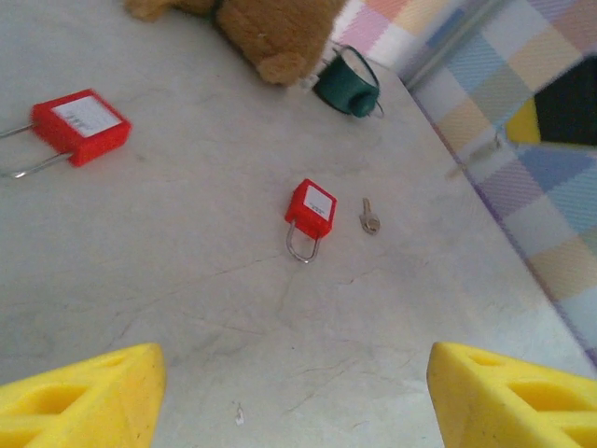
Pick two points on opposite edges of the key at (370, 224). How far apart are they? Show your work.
Real size ≈ 3.3 cm
Endpoints: (362, 208), (375, 234)
Size in the image = √((375 − 362)² + (234 − 208)²) = 29 px
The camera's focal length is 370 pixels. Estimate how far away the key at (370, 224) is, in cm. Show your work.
Depth = focal length × real size ÷ size in the image = 370 × 3.3 ÷ 29 = 42.1 cm
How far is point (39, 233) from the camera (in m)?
0.198
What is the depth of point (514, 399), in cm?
6.3
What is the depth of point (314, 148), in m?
0.422
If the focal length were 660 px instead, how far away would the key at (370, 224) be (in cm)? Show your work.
Depth = focal length × real size ÷ size in the image = 660 × 3.3 ÷ 29 = 75.1 cm
